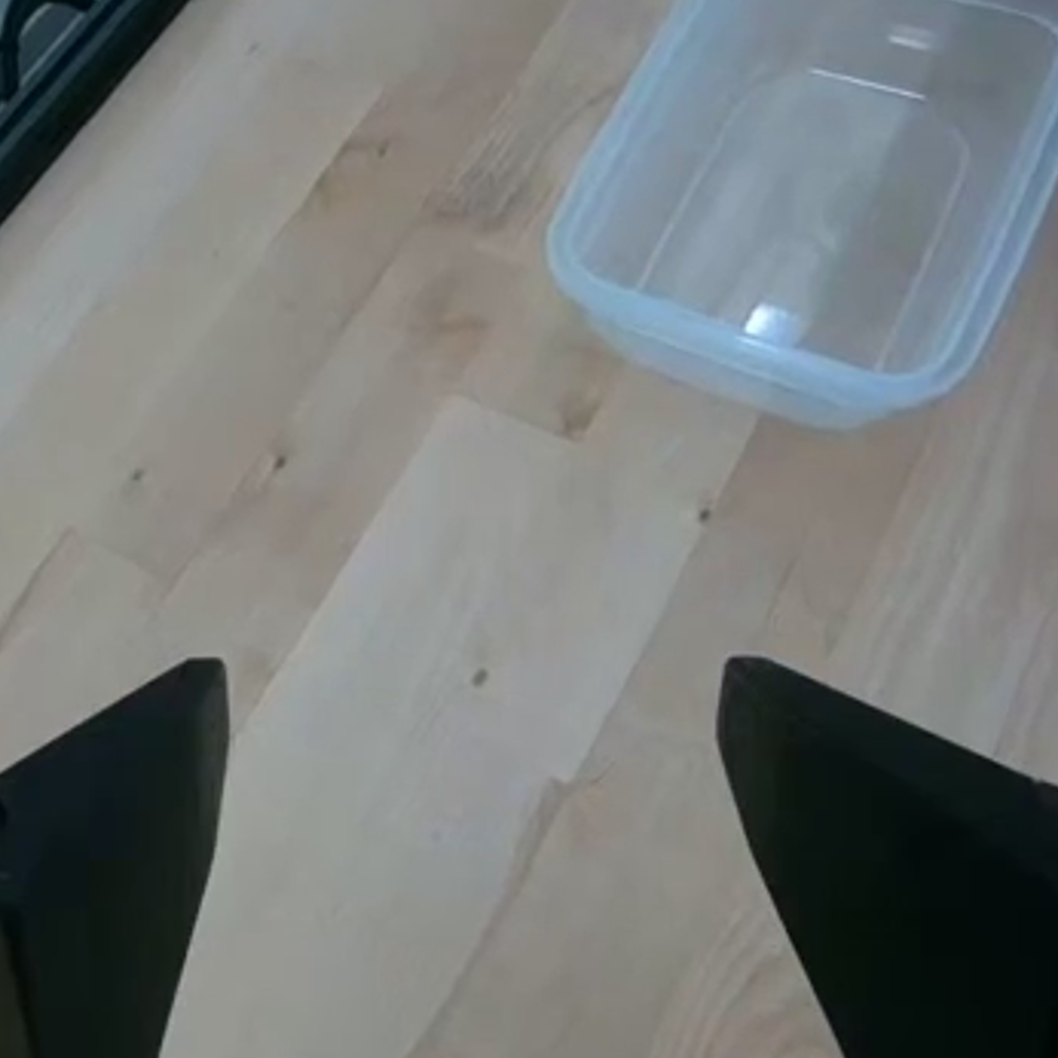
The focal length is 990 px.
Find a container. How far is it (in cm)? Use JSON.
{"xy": [805, 203], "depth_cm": 34.2}
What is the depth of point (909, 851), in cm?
7.3
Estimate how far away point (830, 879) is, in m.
0.08
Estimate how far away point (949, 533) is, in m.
0.29
